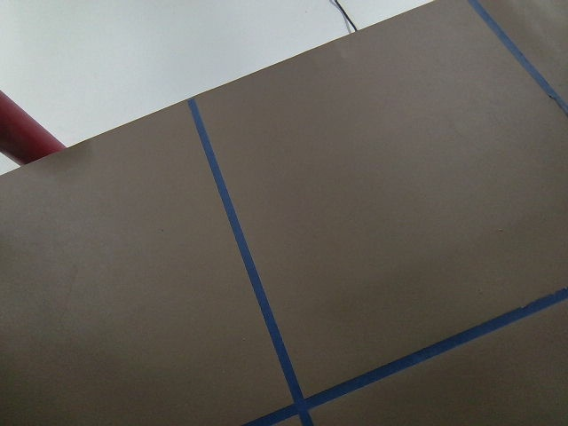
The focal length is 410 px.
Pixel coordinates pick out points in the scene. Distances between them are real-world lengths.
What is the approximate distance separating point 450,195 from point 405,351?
0.175 meters

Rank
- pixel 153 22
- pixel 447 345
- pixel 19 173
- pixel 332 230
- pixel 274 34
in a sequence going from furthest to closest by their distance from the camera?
pixel 153 22 > pixel 274 34 > pixel 19 173 > pixel 332 230 > pixel 447 345

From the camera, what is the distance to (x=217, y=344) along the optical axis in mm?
424

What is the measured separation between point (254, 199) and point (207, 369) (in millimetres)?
191

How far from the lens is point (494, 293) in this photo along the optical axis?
0.408 meters

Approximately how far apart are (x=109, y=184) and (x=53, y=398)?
0.248 metres

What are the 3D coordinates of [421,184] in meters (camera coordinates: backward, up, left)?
(-0.462, 0.035, -0.153)

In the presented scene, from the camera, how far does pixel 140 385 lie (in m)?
0.419

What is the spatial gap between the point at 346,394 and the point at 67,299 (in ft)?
1.057

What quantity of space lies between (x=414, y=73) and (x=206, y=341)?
40.5cm

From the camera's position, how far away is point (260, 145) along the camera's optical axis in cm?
51.0

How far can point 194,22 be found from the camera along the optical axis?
2.482 ft

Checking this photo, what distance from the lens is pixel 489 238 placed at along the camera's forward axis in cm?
42.9

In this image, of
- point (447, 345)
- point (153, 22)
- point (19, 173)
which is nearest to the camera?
point (447, 345)

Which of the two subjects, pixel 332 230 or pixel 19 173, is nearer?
pixel 332 230

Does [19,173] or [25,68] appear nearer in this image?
[19,173]

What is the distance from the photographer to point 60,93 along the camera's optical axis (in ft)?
2.420

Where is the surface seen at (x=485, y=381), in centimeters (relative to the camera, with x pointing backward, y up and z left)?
(-37.9, -15.3, -18.5)

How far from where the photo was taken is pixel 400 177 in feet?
1.536

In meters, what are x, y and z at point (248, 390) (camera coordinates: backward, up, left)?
(-0.403, -0.172, 0.036)

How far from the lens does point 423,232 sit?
0.441 m

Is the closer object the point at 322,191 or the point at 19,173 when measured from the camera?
the point at 322,191

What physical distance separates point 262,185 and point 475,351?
11.08 inches
